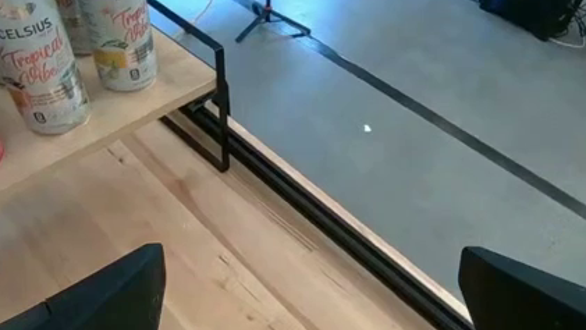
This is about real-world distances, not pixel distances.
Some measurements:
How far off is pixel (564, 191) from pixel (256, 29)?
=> About 1.63 meters.
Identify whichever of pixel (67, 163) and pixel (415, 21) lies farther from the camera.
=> Pixel (415, 21).
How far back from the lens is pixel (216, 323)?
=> About 0.43 meters.
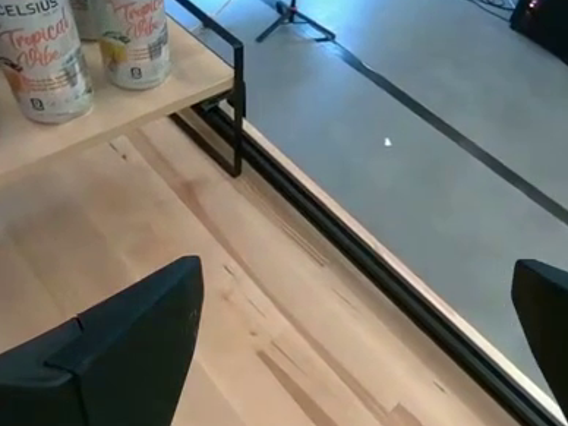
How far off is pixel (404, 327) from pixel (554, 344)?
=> About 0.39 meters.
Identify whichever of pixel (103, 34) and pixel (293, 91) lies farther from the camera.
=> Pixel (293, 91).
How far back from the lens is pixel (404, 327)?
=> About 0.47 meters.
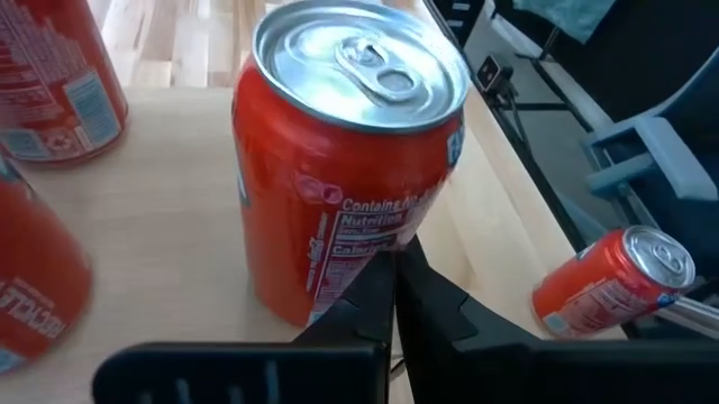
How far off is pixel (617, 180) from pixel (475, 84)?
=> About 0.74 meters.
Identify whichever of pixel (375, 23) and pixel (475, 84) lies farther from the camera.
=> Pixel (475, 84).
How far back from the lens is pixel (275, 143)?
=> About 0.09 meters.
